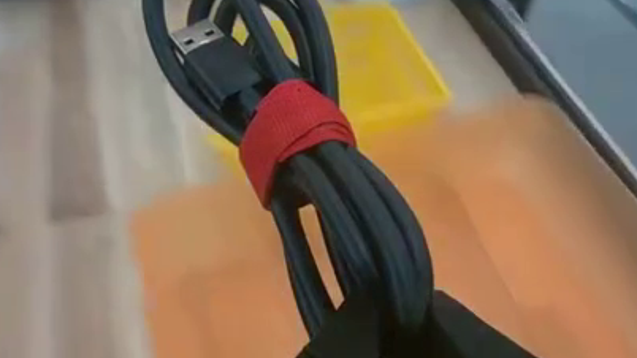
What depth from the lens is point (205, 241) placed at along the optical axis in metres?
0.327

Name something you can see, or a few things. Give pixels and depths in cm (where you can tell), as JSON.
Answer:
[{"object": "red strap", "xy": [295, 133], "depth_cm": 11.6}, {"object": "coiled black cable", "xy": [314, 203]}]

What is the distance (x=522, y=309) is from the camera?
0.975 ft

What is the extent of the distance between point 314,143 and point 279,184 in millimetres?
13

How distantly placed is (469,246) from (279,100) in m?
0.236

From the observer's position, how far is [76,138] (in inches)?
15.02

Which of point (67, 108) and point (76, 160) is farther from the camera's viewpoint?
point (67, 108)

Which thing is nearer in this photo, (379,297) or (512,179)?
(379,297)

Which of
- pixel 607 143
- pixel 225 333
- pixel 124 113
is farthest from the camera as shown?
pixel 124 113

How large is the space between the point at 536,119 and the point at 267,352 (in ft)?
0.698

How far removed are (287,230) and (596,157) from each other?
232 mm

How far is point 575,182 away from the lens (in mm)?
300

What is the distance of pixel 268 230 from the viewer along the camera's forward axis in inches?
13.09

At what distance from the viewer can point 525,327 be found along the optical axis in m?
0.290

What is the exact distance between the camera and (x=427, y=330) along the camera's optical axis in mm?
89

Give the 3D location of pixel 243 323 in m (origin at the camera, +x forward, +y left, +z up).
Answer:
(0.292, 0.043, -0.083)

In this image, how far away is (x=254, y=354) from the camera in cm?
28.1

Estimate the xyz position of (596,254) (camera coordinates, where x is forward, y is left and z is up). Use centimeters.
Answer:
(29.5, -16.6, -4.5)
